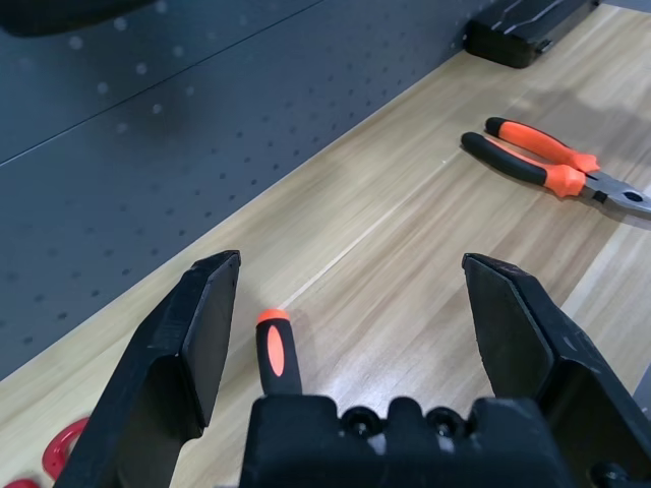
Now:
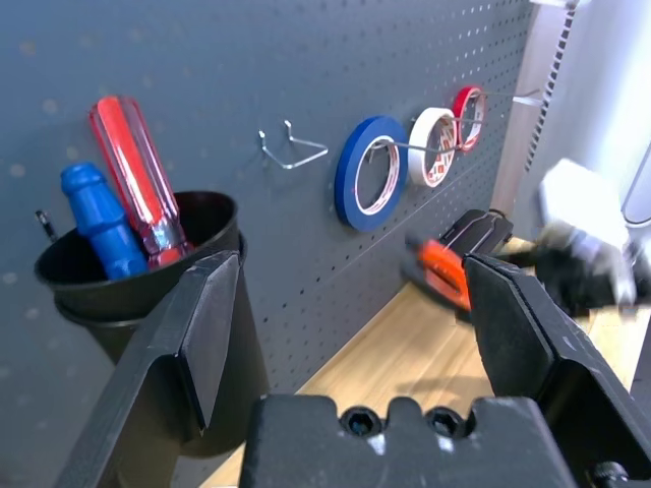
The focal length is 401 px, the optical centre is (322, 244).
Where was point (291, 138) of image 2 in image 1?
out of view
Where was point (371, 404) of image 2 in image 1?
[397, 176]
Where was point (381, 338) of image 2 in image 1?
[415, 110]
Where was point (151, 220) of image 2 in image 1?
out of view
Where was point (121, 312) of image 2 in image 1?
out of view
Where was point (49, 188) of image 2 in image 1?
out of view
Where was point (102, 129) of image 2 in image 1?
out of view
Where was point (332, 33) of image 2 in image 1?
out of view
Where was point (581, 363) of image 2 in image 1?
on the gripper
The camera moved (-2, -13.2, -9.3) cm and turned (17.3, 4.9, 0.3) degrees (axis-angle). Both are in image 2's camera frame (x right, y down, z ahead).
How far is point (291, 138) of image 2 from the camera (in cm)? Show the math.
Same point in image 1: out of view, so can't triangulate
Depth by eye ≈ 31.2 cm
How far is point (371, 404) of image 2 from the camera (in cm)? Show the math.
Same point in image 1: (397, 176)
Lens distortion: small
Without the rotation = (397, 176) rotated by (-17.3, -4.9, -0.3) degrees = (361, 298)
Parallax in y = 298 − 404 = -106 px
Pixels from centre = 298 − 244 = 54 px
Depth = (focal length × move down − pixels from centre × move ahead) / parallax = (401 × (-13.2) − 54 × (-9.3)) / (-106) = (-5293.2 − (-502.2)) / (-106) = -4791 / (-106) = 45.2 cm
